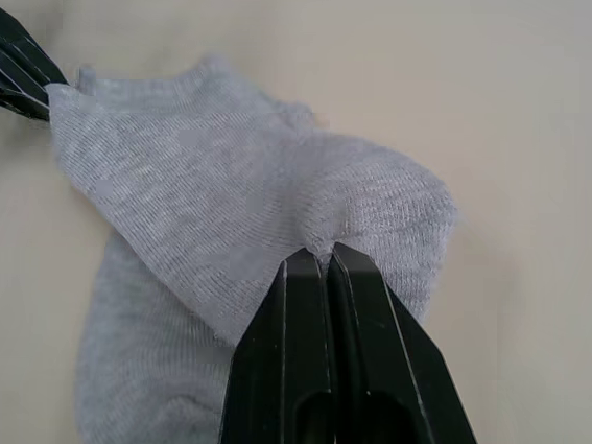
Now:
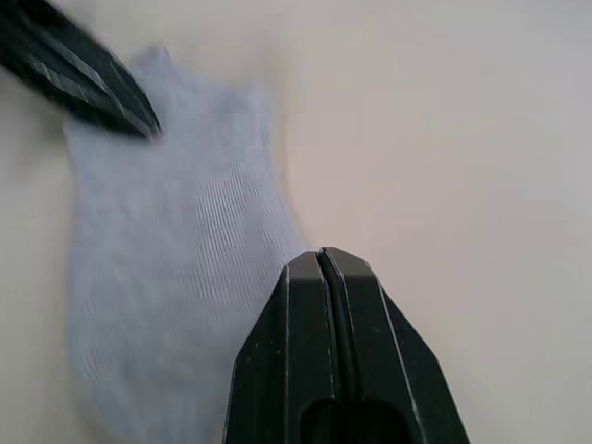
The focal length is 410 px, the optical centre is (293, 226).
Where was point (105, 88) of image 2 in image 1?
moved
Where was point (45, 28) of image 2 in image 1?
moved
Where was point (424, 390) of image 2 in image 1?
on the gripper
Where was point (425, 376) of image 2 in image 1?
on the gripper
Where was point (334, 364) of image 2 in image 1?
on the gripper
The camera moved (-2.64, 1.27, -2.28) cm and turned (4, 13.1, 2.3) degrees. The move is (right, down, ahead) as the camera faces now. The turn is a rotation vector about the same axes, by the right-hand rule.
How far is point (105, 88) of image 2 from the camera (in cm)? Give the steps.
In image 1: it moved, so can't triangulate
Depth by eye: about 16.7 cm
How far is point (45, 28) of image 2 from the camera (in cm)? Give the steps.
In image 1: it moved, so can't triangulate
Depth by eye: about 15.7 cm
